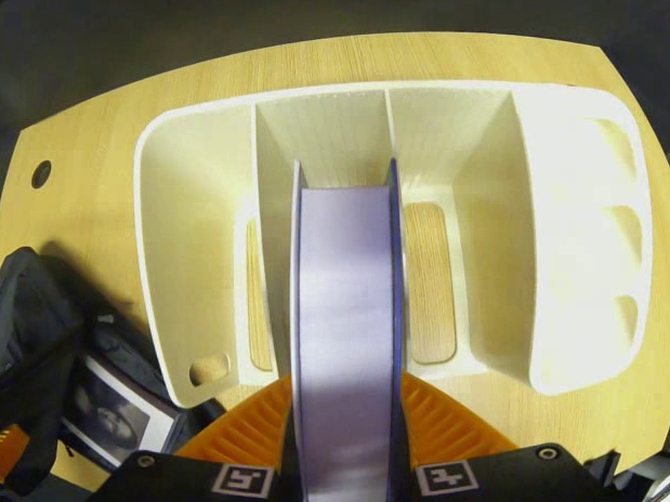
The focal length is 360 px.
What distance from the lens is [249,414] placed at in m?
0.11

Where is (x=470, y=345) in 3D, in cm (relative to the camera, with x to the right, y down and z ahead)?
(13.2, 10.6, 31.0)

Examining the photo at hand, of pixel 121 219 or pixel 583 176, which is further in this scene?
pixel 121 219

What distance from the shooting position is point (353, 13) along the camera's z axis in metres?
0.32

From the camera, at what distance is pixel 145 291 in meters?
0.20

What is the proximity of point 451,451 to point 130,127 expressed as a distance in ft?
1.75

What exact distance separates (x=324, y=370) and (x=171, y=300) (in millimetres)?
166

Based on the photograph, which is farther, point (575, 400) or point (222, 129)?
point (575, 400)

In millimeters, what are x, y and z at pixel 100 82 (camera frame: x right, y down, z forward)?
(-368, -292, 385)

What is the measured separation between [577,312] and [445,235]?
0.572ft

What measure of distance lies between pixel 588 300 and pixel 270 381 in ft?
0.96

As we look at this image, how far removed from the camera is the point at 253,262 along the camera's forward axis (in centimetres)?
34.4

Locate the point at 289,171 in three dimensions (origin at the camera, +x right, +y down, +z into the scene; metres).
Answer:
(-0.033, -0.065, 0.242)

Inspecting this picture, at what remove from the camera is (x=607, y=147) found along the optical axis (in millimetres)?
166

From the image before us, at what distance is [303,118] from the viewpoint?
0.20 metres

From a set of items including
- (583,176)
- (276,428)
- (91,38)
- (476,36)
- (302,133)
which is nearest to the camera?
(276,428)

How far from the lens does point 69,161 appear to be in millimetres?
413

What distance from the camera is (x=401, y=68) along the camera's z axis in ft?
1.22

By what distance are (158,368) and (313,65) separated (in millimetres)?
445

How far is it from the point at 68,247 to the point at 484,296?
52.0 centimetres

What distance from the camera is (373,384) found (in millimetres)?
110

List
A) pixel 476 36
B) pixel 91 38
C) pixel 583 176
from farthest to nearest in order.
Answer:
1. pixel 476 36
2. pixel 91 38
3. pixel 583 176

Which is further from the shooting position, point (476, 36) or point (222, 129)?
point (476, 36)
